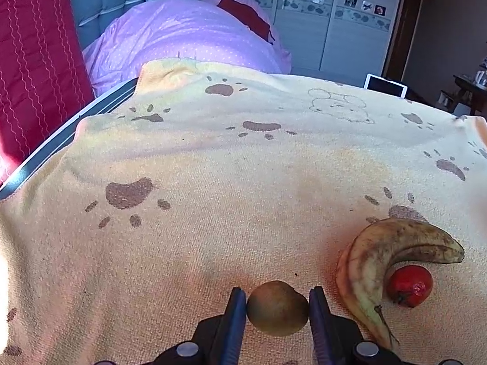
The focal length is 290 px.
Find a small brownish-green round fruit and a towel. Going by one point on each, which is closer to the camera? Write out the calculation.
Small brownish-green round fruit: pixel (275, 308), depth ≈ 12.0 cm
Towel: pixel (224, 177), depth ≈ 23.1 cm
Depths: 12.0 < 23.1
Answer: small brownish-green round fruit
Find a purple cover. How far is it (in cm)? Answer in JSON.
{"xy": [160, 29], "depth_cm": 92.0}
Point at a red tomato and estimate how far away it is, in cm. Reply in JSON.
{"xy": [412, 283], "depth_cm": 15.6}
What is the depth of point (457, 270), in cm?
19.8
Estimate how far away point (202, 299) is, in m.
0.153
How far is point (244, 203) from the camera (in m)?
0.214
